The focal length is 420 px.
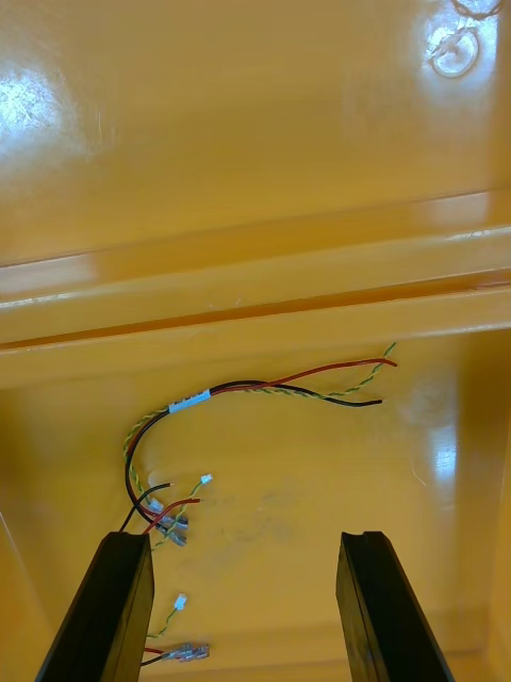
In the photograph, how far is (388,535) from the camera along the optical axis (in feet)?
0.851

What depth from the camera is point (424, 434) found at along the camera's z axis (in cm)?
23.2

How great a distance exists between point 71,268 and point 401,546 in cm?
25.1

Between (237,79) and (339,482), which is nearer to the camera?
(237,79)

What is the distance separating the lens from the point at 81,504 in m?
0.247

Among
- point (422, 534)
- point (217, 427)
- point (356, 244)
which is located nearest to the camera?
point (356, 244)

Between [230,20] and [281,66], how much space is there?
0.026 meters

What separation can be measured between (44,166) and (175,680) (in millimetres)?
349

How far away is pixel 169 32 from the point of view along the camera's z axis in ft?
0.541

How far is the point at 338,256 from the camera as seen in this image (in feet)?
0.451

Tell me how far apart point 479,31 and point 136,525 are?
297 millimetres

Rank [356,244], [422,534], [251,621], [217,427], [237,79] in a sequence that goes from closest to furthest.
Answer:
[356,244] < [237,79] < [217,427] < [422,534] < [251,621]

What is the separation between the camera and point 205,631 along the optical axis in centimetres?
28.7

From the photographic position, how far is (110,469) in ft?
0.781

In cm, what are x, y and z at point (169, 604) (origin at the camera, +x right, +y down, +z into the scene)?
(-5.1, 17.6, 27.8)

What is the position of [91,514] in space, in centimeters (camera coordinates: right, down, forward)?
(-9.3, 10.4, 25.0)

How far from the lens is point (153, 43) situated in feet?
0.545

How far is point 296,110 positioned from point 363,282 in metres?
0.088

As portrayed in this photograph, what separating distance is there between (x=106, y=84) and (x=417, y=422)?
221 millimetres

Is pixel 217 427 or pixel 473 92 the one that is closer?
pixel 473 92

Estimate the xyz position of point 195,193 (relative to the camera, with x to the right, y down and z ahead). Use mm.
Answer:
(-23, -66, 187)

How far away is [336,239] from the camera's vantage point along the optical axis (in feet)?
0.547

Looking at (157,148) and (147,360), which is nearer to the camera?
(147,360)
